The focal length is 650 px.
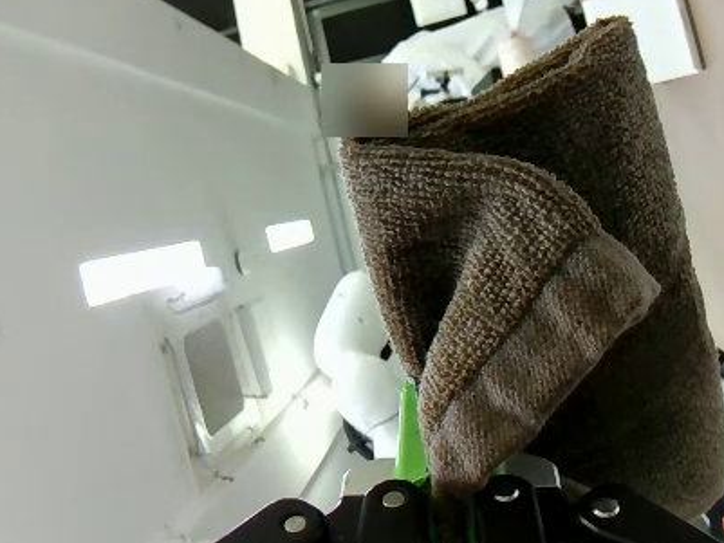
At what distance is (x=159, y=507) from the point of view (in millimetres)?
2551

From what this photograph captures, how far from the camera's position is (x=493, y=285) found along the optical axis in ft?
0.37

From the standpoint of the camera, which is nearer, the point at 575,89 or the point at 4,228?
the point at 575,89

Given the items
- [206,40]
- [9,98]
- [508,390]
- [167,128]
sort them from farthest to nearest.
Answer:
[206,40] → [167,128] → [9,98] → [508,390]

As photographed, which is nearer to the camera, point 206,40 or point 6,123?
point 6,123

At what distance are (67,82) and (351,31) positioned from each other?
148.39 inches

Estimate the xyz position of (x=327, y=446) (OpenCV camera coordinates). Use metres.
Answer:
(-0.257, 1.246, 4.586)

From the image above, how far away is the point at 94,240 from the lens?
8.579 ft

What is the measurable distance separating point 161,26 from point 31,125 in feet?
5.09

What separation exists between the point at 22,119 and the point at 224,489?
1936 millimetres

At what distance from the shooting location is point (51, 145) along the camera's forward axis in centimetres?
242.6

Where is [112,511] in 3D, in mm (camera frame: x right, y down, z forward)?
(-951, 911, 2268)

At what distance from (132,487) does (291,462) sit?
1.61 meters

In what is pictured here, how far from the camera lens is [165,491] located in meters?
2.62

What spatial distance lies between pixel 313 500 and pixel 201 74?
9.192 ft

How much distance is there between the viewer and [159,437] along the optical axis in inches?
106.60

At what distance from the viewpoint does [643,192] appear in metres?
0.13

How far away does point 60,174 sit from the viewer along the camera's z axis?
2456 mm

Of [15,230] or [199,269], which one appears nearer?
[15,230]

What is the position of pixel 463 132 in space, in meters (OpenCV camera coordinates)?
(0.019, -0.026, 0.123)

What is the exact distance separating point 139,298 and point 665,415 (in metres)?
2.91

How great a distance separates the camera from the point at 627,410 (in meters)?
0.14

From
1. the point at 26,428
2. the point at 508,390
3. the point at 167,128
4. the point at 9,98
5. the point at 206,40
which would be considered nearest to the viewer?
the point at 508,390
